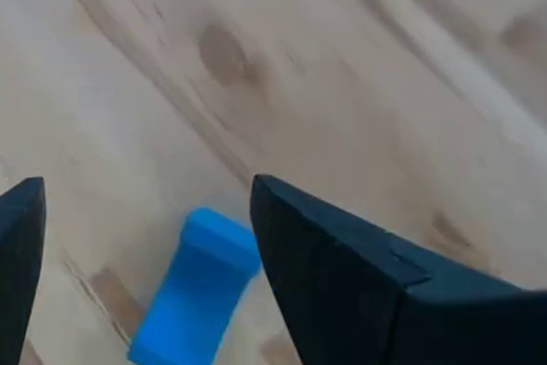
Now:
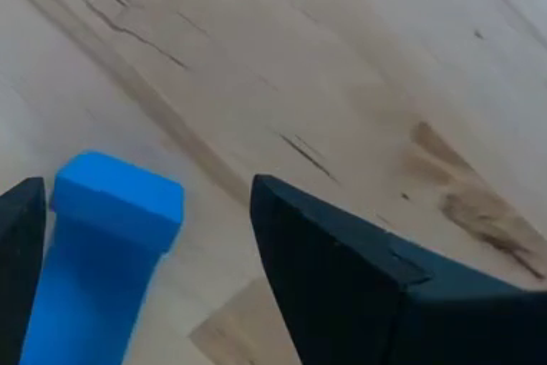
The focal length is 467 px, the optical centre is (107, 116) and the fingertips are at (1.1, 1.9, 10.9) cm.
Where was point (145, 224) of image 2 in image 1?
[239, 258]
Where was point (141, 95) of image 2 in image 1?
[240, 173]
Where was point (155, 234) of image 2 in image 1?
[245, 265]
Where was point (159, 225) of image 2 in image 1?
[246, 255]
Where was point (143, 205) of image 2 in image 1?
[234, 240]
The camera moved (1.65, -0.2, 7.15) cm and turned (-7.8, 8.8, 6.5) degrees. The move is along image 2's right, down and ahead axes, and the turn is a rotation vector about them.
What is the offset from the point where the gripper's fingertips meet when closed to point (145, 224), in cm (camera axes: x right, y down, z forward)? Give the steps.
Match in image 1: (239, 258)
Lens distortion: small
With the camera's turn undone = (239, 258) rotated by (7.8, -8.8, -6.5) degrees = (172, 177)
Shift in y = 177 - 224 = -47 px
Pixels from centre = 177 - 116 = 61 px
Depth = (focal length * move down - pixels from centre * move ahead) / shift = (467 * (-0.2) - 61 * 7.15) / (-47) = (-93.4 - 436.15) / (-47) = -529.55 / (-47) = 11.3 cm
Right of the camera = (x - centre x) * depth / focal length = (145 - 107) * 11.3 / 467 = 0.9 cm
Down from the camera = (y - centre y) * depth / focal length = (224 - 116) * 11.3 / 467 = 2.6 cm
From the fingertips = (right, down, depth) - fingertips = (0.9, 2.6, 11.3) - (1.1, 1.9, 10.9) = (-0.2, 0.7, 0.4) cm
If I closed now, would that point be between the fingertips? yes
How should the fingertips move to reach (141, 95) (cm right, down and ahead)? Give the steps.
Match in image 1: (240, 173)
Lens distortion: small
With the camera's turn undone = (240, 173) rotated by (7.8, -8.8, -6.5) degrees = (166, 98)
Shift in x = 166 - 141 = 25 px
Pixels from centre = 166 - 107 = 59 px
Depth = (focal length * move right - pixels from centre * move ahead) / shift = (467 * 1.65 - 59 * 7.15) / 25 = (770.55 - 421.85) / 25 = 348.7 / 25 = 13.9 cm
Right of the camera = (x - centre x) * depth / focal length = (141 - 107) * 13.9 / 467 = 1.0 cm
Down from the camera = (y - centre y) * depth / focal length = (95 - 116) * 13.9 / 467 = -0.6 cm
From the fingertips = (right, down, depth) - fingertips = (1.0, -0.6, 13.9) - (1.1, 1.9, 10.9) = (-0.1, -2.5, 3.0) cm
If I closed now, would that point be between the fingertips? no
